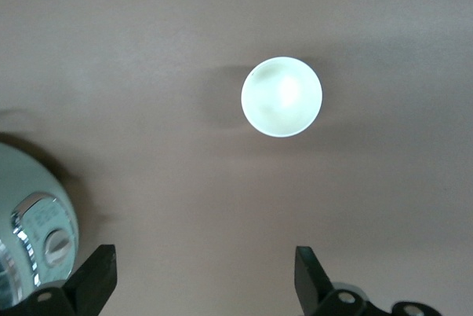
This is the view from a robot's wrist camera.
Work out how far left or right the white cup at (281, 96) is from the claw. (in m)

0.079 m right

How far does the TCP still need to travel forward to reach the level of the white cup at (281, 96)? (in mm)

209 mm

